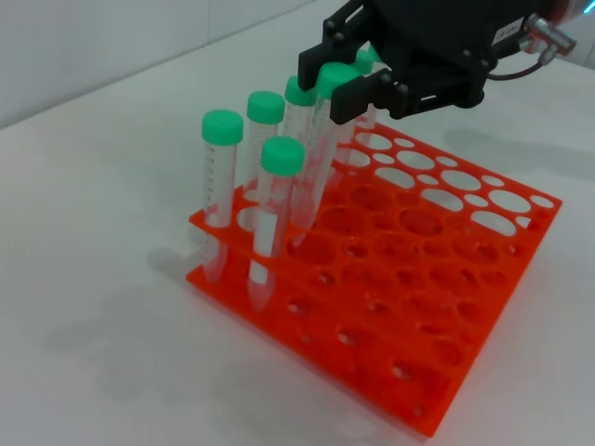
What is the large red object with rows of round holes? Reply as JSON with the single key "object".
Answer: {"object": "tube rack"}
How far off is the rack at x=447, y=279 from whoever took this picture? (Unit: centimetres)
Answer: 31.5 cm
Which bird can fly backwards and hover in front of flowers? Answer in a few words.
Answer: The hummingbird
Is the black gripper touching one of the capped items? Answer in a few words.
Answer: Yes, it is.
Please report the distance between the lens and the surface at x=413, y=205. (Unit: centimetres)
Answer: 36.2 cm
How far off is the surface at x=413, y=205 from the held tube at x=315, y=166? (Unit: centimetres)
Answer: 8.8 cm
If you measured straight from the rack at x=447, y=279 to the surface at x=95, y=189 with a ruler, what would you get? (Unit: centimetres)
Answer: 23.8 cm
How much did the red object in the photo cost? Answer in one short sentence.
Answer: I can't tell its price from the photo.
